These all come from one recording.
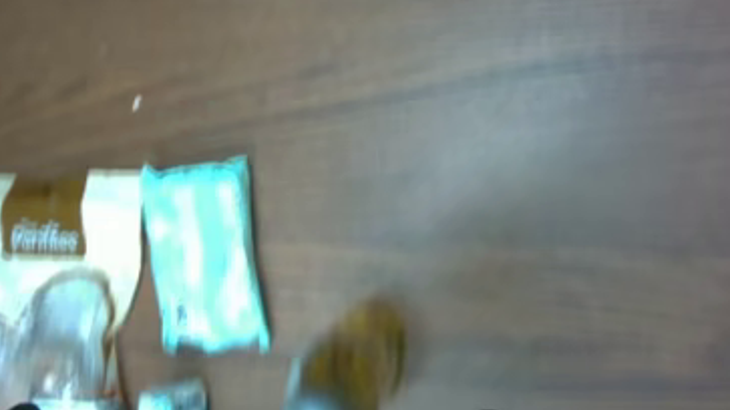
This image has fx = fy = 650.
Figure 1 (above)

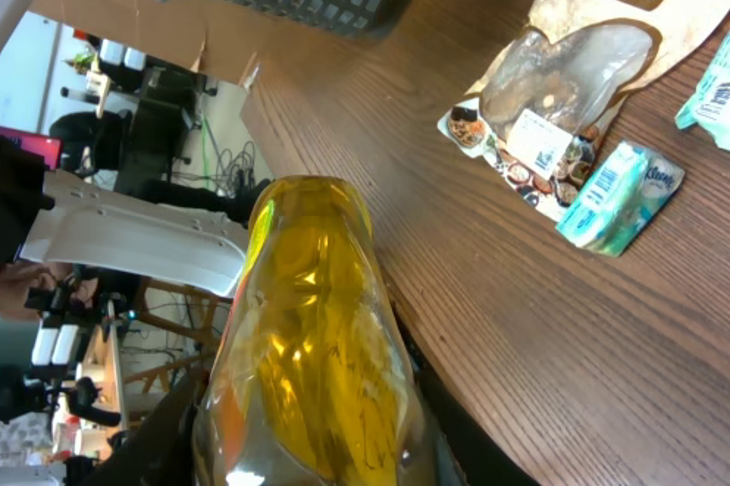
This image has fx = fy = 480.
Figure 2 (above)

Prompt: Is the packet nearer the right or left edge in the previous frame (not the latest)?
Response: left

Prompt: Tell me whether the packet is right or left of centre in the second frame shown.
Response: right

